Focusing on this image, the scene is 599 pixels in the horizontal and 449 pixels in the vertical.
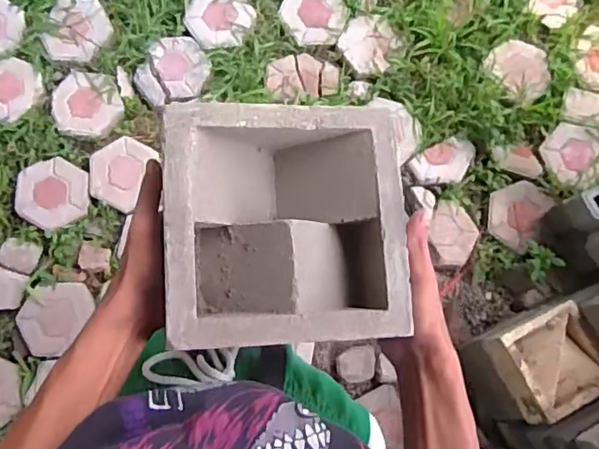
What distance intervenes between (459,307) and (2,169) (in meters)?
1.32

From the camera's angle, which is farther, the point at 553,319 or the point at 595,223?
the point at 595,223

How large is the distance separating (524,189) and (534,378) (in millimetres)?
615

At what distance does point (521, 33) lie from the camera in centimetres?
167.6

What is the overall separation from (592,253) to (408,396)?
1.19m

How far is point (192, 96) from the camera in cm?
158.6

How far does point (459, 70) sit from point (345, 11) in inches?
14.86

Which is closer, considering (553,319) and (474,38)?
(553,319)

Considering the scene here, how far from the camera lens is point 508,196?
161.6 centimetres

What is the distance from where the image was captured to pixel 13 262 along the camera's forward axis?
4.848 ft

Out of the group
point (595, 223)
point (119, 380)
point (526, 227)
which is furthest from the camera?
point (526, 227)

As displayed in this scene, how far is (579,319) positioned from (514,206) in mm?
436

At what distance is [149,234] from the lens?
0.46 m

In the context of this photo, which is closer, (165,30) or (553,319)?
(553,319)

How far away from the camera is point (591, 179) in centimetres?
161.0

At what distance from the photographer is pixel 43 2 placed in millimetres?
1612

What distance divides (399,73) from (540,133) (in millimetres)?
450

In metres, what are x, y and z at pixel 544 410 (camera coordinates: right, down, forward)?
(0.509, 0.388, 1.183)

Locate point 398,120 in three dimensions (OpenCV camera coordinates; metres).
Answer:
(0.281, -0.297, 1.608)

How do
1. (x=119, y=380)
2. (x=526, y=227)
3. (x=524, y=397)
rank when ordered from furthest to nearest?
(x=526, y=227) → (x=524, y=397) → (x=119, y=380)

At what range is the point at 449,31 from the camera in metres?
1.62

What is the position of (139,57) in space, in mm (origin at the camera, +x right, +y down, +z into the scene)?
(-467, -487, 1612)

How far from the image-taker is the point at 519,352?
1239mm
